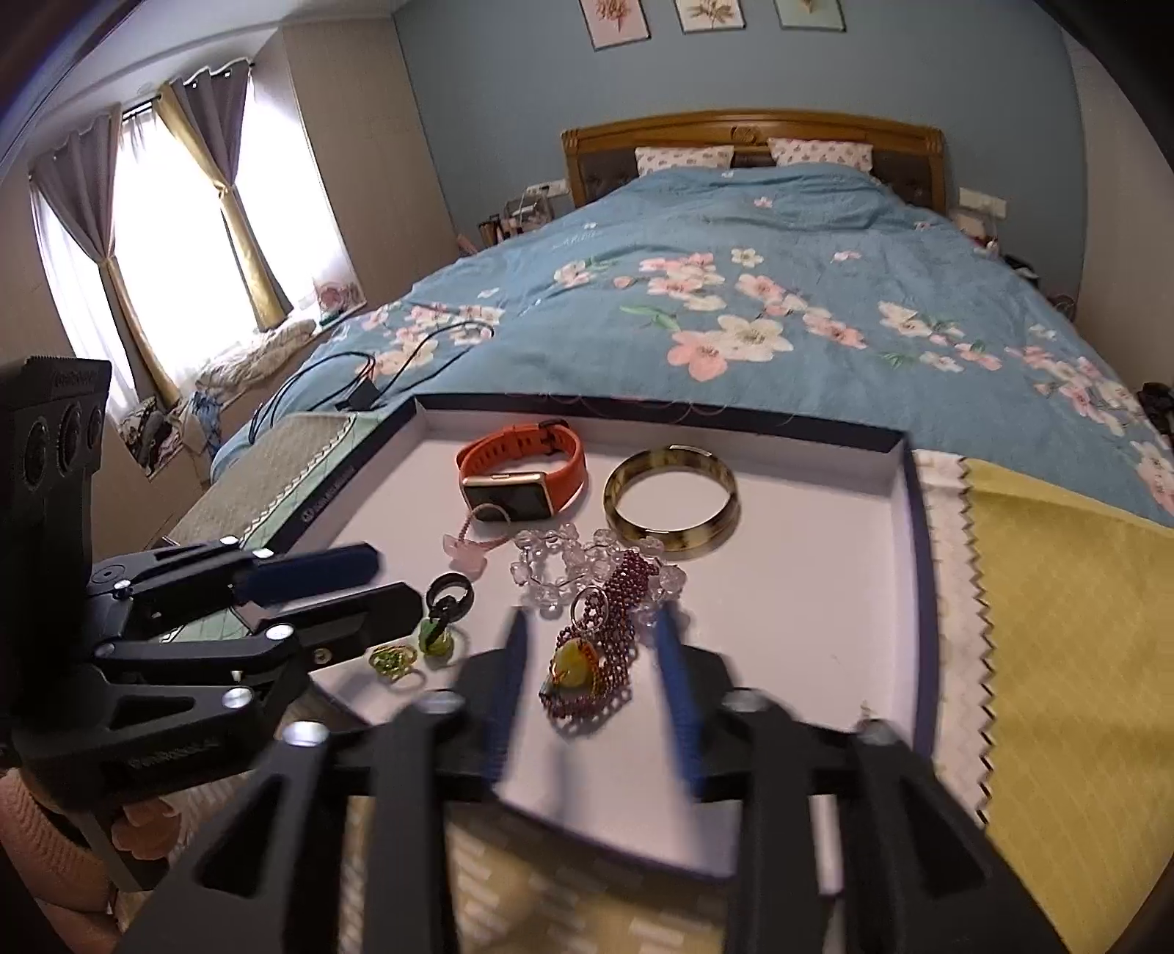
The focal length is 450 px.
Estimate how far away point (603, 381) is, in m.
0.436
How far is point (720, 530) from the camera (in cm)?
18.8
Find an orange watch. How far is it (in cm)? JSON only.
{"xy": [536, 494], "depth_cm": 20.5}
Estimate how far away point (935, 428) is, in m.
0.308
